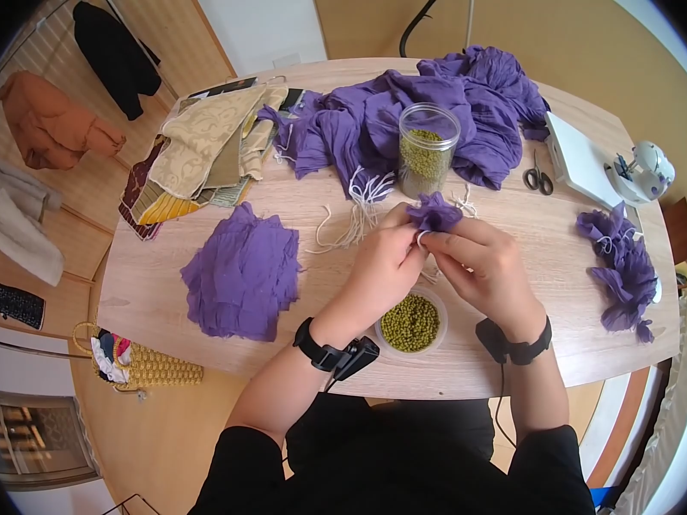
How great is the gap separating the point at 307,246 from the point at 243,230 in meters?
0.121

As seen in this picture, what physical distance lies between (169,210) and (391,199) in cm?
46.1

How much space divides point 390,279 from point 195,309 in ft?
1.120

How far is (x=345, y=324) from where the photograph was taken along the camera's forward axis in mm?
283

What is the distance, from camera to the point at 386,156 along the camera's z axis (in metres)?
0.420

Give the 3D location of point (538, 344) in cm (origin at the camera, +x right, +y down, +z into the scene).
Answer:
(22.2, 9.7, 22.8)

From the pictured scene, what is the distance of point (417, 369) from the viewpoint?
1.138ft

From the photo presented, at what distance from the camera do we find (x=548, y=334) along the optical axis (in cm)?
23.1

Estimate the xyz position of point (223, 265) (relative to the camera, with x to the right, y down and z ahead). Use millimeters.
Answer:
(-190, 12, 390)

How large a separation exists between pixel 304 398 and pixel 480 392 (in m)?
0.261

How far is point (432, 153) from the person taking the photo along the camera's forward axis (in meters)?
0.356

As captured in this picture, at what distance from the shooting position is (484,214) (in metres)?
0.400

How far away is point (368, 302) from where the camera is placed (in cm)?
27.8

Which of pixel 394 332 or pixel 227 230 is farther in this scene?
pixel 227 230

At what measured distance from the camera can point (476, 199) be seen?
0.409m

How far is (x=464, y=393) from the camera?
1.063ft

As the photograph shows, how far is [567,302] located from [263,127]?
2.219 feet

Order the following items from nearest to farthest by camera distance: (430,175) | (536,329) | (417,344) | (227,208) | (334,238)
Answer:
(536,329) → (417,344) → (430,175) → (334,238) → (227,208)

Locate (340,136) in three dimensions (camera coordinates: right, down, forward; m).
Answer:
(-0.004, -0.202, 0.410)

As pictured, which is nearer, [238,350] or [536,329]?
[536,329]

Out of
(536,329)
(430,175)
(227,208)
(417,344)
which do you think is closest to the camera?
(536,329)

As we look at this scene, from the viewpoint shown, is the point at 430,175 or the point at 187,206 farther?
the point at 187,206

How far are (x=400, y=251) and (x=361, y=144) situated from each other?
26.3cm
